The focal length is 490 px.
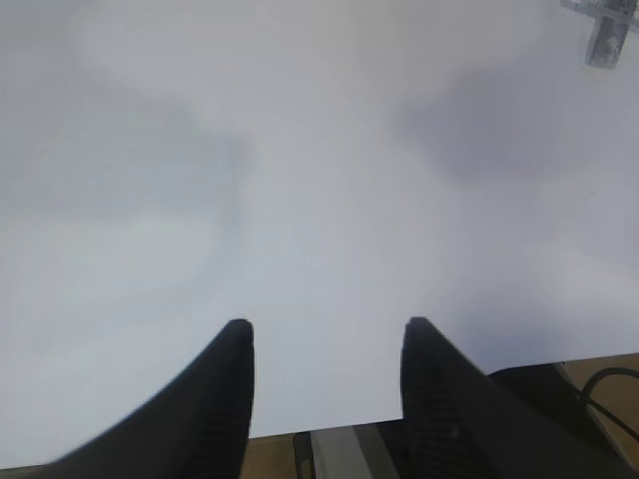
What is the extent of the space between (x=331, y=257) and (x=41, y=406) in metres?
0.176

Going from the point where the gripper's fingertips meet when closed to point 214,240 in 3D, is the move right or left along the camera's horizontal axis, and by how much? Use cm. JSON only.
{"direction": "left", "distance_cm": 6.0}

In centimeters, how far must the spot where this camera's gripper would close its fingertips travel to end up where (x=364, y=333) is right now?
16.7

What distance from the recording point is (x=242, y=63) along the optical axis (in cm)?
26.3

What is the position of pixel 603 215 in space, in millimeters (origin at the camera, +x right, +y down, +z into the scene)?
(167, -5, 292)

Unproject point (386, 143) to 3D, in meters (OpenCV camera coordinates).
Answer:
(0.038, -0.045, 0.275)

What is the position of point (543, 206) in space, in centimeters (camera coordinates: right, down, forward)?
(13.0, -1.0, 28.8)

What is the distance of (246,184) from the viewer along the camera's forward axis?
269mm

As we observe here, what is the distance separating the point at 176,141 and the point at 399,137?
122 millimetres

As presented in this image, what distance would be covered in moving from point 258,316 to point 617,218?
0.219 meters

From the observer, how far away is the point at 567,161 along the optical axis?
0.287 meters

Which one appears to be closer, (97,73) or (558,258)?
(97,73)

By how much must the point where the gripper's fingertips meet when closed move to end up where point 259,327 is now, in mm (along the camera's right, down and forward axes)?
(-36, 27, 155)

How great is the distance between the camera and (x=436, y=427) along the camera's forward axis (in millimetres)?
92

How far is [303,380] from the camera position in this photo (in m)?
0.281

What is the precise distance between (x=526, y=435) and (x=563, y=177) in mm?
250

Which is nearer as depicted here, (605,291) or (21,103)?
(21,103)

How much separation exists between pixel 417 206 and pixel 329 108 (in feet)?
0.243

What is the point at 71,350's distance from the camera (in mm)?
266

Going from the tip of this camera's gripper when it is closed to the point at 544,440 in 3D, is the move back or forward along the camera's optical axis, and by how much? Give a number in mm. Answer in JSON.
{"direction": "back", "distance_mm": 51}

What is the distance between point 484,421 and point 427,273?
0.694ft

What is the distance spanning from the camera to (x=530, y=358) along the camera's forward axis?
295mm

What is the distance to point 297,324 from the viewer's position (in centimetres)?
27.8

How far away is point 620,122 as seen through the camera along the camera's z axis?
28.9cm

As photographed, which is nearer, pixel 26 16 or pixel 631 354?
pixel 26 16
